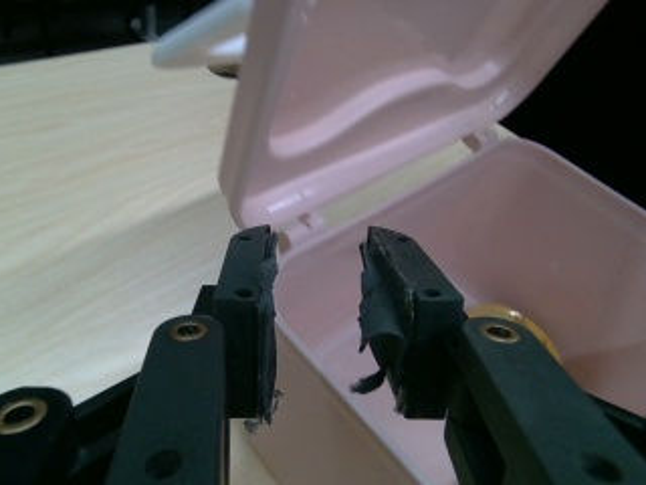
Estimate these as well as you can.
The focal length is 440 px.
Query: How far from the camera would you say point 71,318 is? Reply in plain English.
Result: 25.6 centimeters, roughly.
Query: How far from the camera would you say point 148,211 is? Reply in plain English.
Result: 32.9 centimeters, roughly.
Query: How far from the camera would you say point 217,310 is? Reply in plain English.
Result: 7.7 centimeters, roughly.
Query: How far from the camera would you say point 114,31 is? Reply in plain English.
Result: 174.4 centimeters, roughly.
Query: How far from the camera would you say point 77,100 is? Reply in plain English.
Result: 39.8 centimeters, roughly.
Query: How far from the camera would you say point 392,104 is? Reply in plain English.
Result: 20.7 centimeters, roughly.
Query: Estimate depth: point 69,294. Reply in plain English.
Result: Its depth is about 26.6 centimeters.
